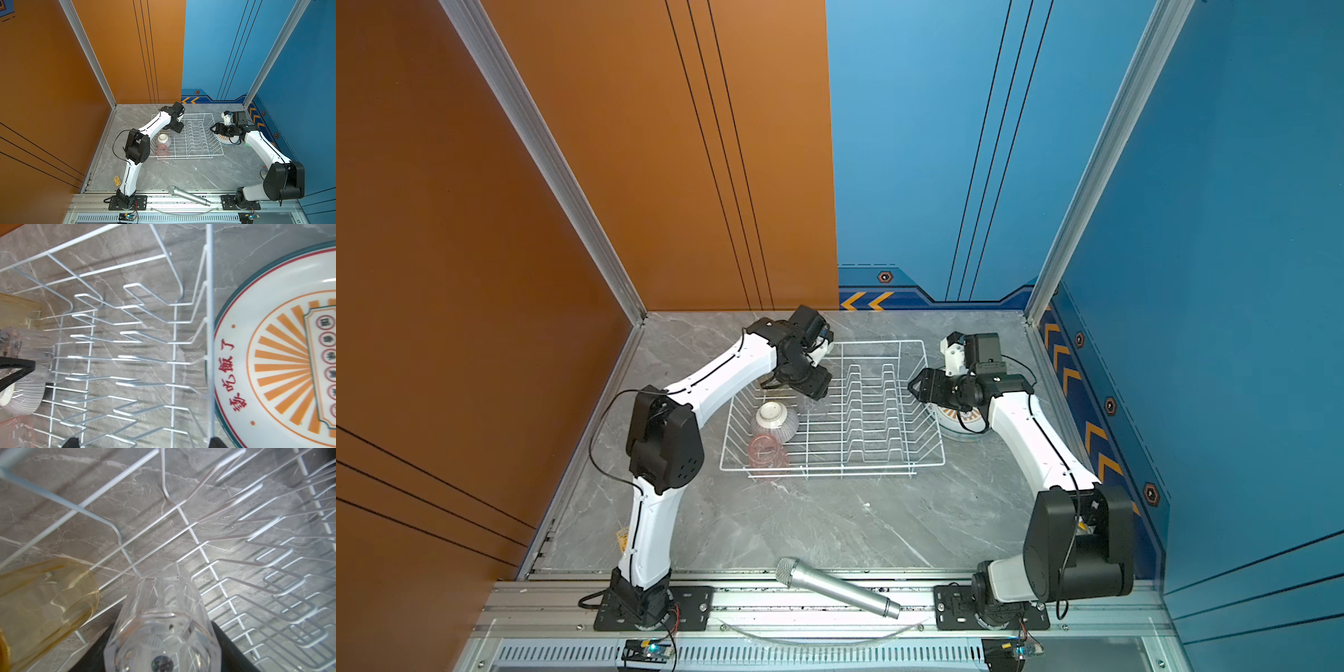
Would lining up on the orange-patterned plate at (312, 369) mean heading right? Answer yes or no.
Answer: Yes.
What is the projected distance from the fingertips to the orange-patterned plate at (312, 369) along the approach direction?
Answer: Roughly 7.0 centimetres.
